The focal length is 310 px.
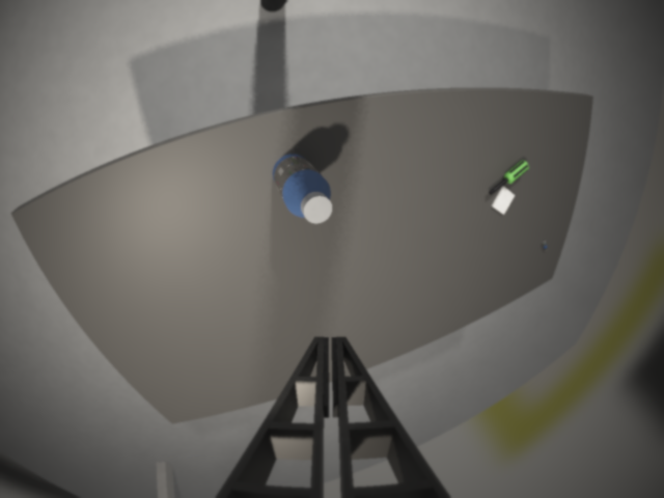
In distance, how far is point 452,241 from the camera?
0.589m

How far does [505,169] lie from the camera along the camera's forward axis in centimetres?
54.1

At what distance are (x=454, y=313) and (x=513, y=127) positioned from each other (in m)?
0.471

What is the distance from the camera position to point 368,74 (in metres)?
1.079

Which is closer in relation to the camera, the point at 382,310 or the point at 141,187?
the point at 141,187

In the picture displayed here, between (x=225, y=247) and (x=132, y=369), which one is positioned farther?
(x=132, y=369)

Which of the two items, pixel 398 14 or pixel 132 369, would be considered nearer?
pixel 132 369

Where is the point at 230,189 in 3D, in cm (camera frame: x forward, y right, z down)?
(39.8, -13.8, -8.2)

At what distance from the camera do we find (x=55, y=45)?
1.967ft

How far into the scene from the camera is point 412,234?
1.786 feet

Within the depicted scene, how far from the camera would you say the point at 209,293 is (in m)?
0.469

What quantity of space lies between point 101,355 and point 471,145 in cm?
193.7

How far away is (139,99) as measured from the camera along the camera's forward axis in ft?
2.794

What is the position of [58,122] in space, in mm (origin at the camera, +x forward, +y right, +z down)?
(755, -1032, -476)

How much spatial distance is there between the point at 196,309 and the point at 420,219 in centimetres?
42.3

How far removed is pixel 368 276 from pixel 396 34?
1.049 m

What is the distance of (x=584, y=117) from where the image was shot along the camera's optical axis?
54.8 cm
